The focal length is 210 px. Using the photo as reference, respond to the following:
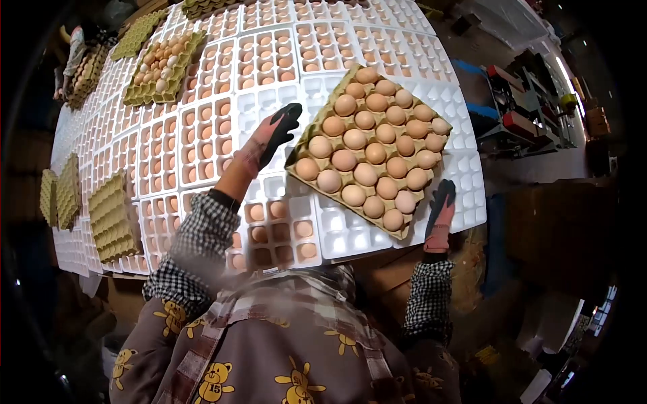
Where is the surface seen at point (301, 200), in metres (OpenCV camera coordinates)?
(-0.042, -0.003, 0.492)

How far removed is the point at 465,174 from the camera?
0.52m

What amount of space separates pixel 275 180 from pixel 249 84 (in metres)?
0.29

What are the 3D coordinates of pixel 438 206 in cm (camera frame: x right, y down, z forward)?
(23.1, 0.8, 35.3)

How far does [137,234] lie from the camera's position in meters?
0.44

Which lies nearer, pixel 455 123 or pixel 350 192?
pixel 350 192

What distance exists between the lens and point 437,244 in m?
0.35

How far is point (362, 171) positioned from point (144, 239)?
652 mm

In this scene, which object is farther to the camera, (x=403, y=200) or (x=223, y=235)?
(x=403, y=200)

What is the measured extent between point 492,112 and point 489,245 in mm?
1124

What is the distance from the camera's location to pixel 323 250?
506 millimetres

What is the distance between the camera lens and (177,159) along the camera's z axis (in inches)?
18.37

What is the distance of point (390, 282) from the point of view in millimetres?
1022

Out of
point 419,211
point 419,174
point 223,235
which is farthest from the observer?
point 419,211

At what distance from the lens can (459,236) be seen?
129.3cm

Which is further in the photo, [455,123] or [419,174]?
[455,123]

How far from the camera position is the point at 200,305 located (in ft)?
0.76

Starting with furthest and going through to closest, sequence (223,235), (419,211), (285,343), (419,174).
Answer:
(419,211)
(419,174)
(223,235)
(285,343)

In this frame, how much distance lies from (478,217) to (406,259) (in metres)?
0.57

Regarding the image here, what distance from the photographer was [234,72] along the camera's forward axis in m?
0.47

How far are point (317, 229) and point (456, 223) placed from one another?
416 mm

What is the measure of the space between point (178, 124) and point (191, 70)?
0.20 meters

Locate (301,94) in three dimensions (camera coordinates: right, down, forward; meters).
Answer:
(-0.046, -0.284, 0.493)
